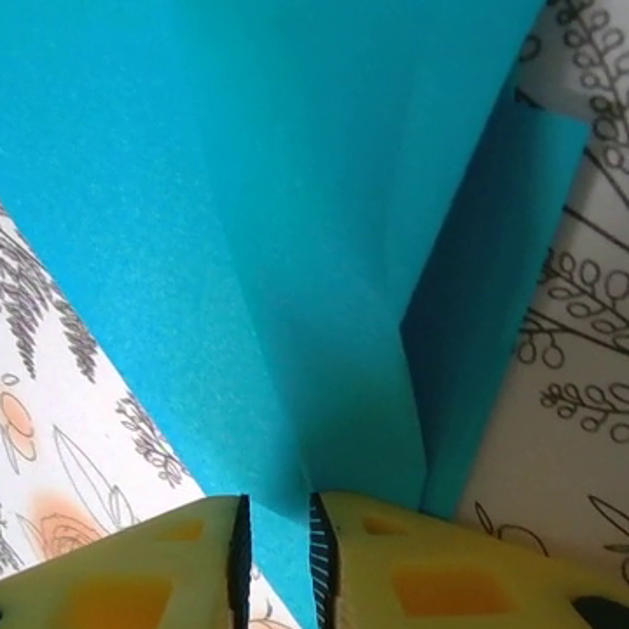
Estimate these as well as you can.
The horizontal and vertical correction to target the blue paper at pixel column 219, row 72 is 1 cm left and 6 cm up.
